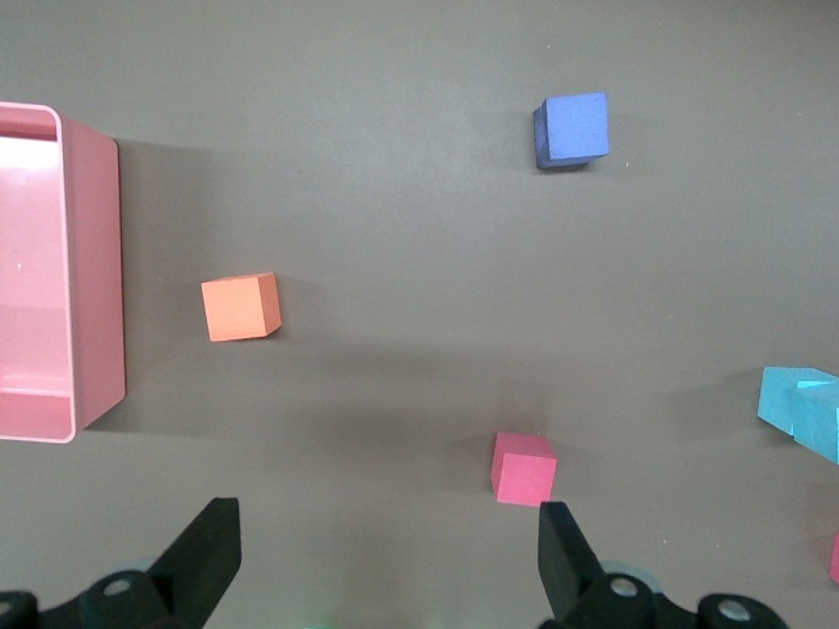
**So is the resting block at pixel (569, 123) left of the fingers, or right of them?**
I'm going with right.

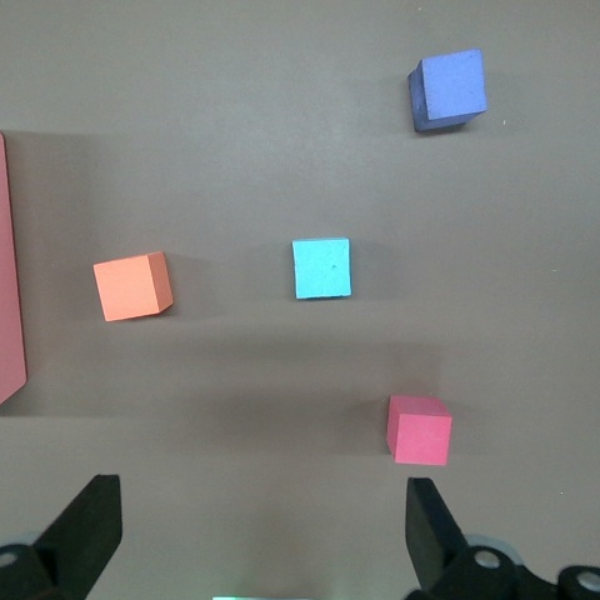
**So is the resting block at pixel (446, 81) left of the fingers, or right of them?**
I'm going with right.

